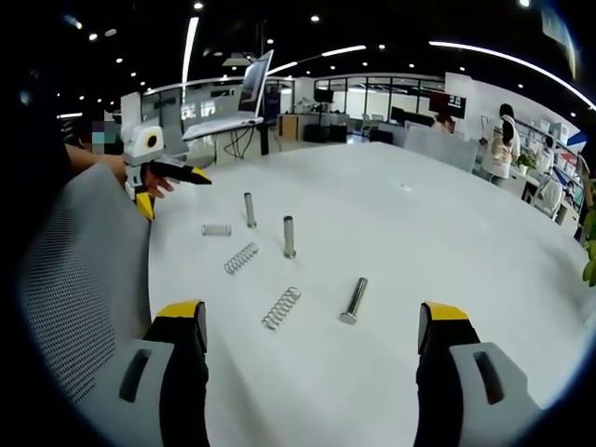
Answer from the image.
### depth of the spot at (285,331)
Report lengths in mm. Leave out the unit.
170

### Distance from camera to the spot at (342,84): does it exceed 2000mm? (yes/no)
Yes.

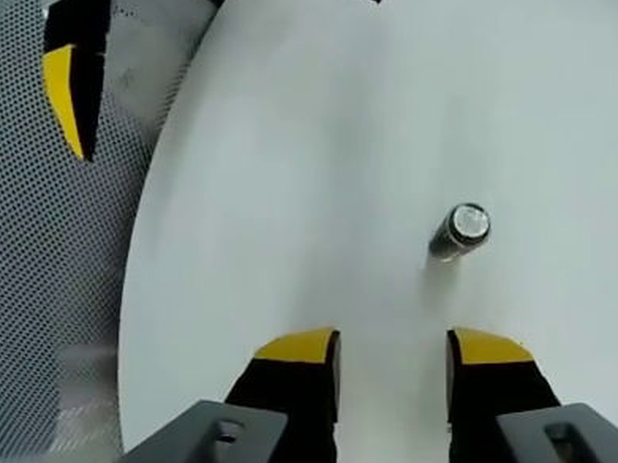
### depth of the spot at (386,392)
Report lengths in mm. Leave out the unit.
146

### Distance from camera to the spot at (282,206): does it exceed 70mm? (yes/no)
Yes.

